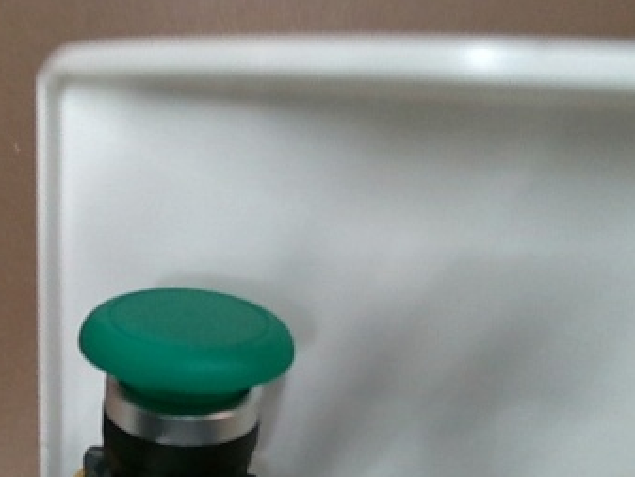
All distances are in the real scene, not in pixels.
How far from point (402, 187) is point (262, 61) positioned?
52 millimetres

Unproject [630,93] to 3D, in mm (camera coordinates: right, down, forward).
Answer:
(82, -38, 206)

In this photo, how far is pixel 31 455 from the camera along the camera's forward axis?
9.51 inches

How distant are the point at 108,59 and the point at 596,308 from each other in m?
0.15

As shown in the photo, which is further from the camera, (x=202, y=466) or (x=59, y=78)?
(x=59, y=78)

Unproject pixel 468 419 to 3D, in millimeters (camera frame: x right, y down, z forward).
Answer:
(43, 52, 215)

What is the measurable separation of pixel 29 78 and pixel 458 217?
0.447 feet

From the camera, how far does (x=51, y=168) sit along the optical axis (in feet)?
0.68

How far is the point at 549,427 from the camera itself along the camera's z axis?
0.21 m

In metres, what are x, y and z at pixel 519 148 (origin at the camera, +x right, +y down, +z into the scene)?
(0.054, -0.024, 0.207)

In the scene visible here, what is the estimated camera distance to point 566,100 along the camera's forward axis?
0.21m

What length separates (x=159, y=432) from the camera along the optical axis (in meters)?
0.14

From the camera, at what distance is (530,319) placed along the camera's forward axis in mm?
211

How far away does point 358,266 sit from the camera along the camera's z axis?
0.697 ft

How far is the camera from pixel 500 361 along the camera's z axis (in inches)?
8.40

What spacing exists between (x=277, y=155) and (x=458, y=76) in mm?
54

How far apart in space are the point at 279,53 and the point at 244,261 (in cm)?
6.0

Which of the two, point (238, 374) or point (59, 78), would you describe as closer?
point (238, 374)

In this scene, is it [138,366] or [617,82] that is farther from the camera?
[617,82]

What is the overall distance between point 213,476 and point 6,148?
13.8 cm

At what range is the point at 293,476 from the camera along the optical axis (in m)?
0.22
